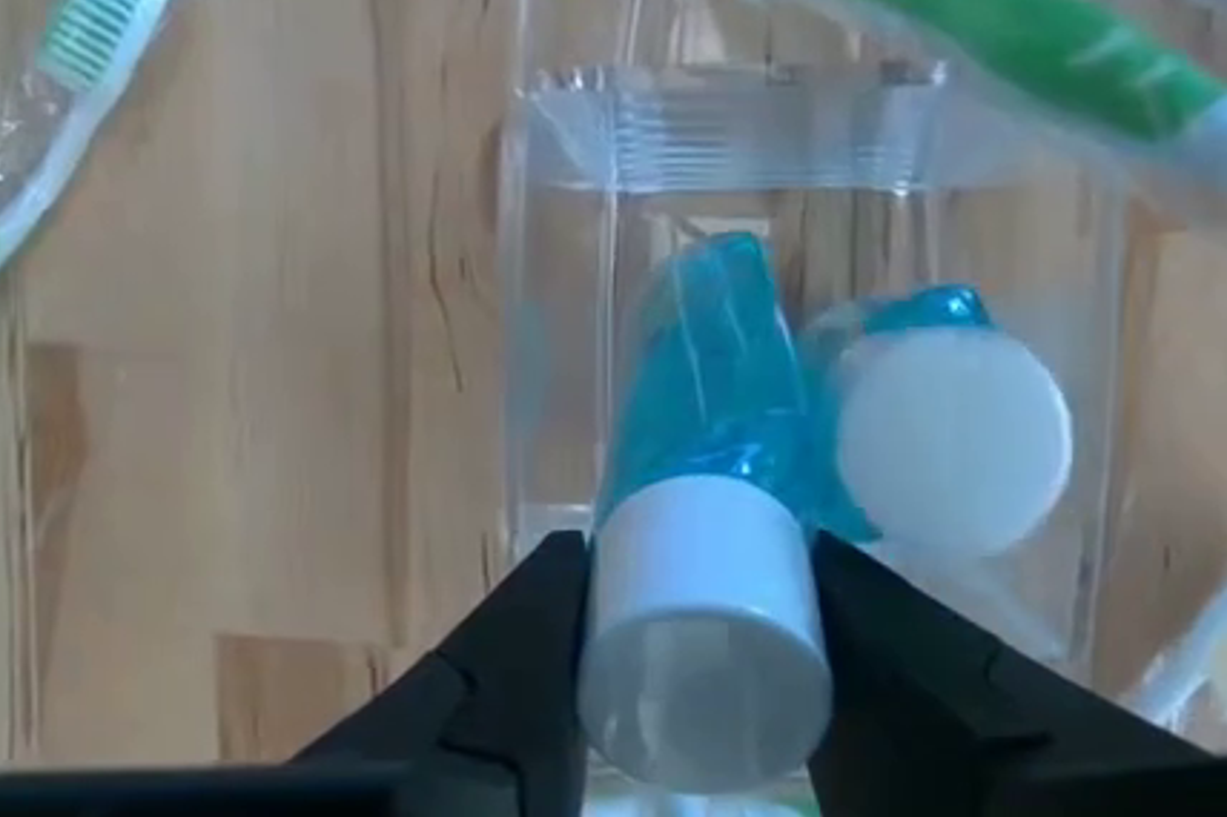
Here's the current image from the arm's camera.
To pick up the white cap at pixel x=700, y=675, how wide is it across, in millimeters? 19 mm
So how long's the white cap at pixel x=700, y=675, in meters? 0.03 m
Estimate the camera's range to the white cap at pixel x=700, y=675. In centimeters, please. 8 cm
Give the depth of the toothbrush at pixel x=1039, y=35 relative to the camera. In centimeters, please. 9 cm
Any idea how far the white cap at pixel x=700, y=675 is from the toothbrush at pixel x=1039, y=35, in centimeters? 7 cm
